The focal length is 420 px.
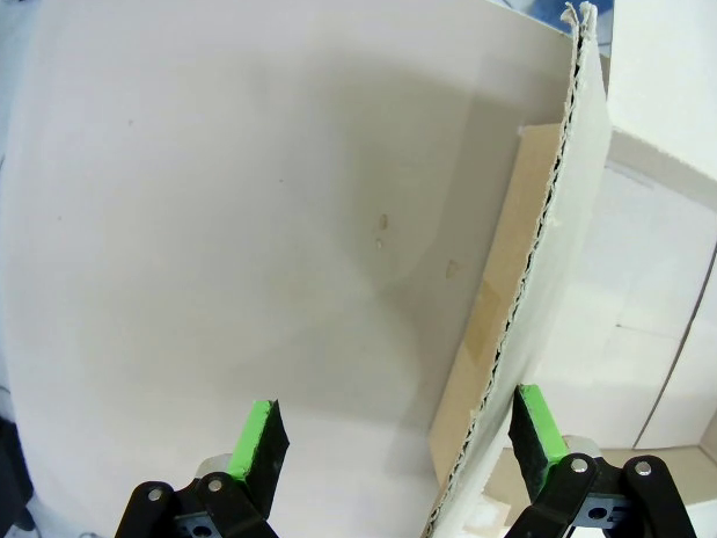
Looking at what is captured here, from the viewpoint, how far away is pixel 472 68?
25.0 cm

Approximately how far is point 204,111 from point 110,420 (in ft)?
0.903

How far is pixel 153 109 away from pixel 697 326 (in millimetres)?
497

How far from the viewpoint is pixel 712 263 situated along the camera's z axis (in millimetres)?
290

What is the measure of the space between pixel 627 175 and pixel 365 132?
200 millimetres

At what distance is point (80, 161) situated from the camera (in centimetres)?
25.7

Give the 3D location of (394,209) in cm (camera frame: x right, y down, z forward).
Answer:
(2.4, -3.9, 27.4)

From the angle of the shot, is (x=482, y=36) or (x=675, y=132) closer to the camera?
(x=675, y=132)

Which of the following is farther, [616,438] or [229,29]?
[616,438]

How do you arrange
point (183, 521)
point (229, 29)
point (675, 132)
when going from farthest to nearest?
1. point (229, 29)
2. point (675, 132)
3. point (183, 521)

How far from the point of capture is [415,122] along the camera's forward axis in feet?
0.851

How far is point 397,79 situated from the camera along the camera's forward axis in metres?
0.252

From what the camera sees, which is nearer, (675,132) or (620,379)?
(675,132)

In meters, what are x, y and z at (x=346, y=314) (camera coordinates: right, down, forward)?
(-0.008, 0.032, 0.293)

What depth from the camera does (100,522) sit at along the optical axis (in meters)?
0.355

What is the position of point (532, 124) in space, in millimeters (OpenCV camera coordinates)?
(119, -99, 260)

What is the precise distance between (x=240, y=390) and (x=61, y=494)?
0.301m

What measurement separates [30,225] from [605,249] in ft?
1.496

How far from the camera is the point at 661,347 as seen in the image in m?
0.309

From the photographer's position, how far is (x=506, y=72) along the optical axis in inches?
9.88

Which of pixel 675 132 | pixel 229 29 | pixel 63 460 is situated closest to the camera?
pixel 675 132

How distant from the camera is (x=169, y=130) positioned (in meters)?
0.255

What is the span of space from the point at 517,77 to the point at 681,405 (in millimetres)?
366
